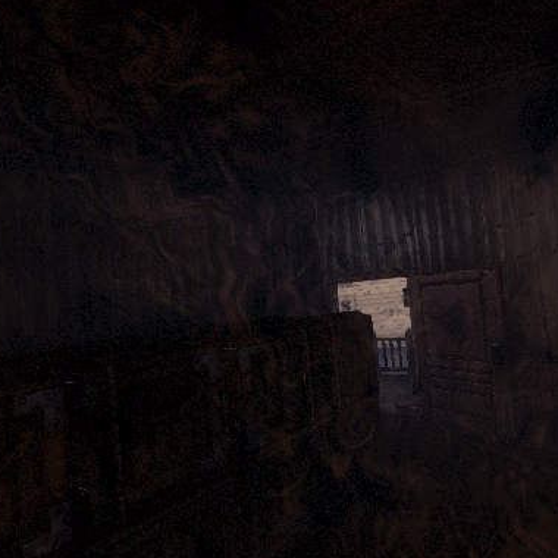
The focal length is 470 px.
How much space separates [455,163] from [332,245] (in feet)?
8.33

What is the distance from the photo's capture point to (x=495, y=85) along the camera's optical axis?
4.38 metres

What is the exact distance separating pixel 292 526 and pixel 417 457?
218cm

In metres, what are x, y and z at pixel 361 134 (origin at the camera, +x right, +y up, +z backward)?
(1.03, 1.77, -5.61)

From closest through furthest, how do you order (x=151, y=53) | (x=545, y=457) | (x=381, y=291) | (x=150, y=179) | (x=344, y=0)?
(x=344, y=0)
(x=151, y=53)
(x=545, y=457)
(x=150, y=179)
(x=381, y=291)

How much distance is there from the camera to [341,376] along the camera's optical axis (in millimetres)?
4616

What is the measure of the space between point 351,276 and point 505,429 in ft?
10.9

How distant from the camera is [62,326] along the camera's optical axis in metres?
4.99

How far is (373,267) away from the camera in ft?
25.2

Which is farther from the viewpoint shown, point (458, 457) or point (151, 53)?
point (458, 457)

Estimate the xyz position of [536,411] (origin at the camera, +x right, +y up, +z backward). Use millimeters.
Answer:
(3506, -1800, -6055)

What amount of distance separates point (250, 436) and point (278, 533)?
0.89m

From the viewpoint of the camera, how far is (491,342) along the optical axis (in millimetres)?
5903

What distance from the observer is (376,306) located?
2071cm

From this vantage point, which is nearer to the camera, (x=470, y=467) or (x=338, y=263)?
(x=470, y=467)

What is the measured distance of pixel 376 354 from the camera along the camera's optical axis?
11.3m

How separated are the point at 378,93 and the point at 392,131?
1225 mm

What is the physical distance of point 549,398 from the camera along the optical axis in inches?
234

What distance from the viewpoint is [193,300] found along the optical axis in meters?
6.22

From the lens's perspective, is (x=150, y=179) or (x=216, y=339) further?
(x=150, y=179)

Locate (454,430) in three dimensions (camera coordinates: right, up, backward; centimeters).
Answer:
(245, -210, -631)

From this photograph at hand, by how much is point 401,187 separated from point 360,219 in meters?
0.90

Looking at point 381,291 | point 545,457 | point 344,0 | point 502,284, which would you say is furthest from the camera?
point 381,291
